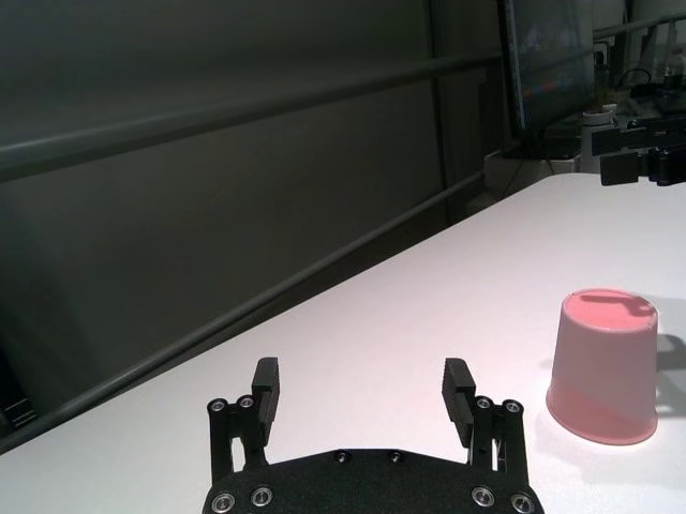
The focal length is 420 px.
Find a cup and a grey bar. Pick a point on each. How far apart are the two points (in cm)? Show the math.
Cup: pixel (601, 393), depth ≈ 25.9 cm
Grey bar: pixel (36, 155), depth ≈ 50.1 cm
Difference in the image plane ≈ 56.7 cm
Depth difference = 50.1 - 25.9 = 24.2 cm
Total distance = √(difference in the image plane² + depth difference²) = √(56.7² + 24.2²) = 61.6 cm
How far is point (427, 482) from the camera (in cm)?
10.0
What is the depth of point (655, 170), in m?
0.228
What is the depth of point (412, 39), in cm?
131.6
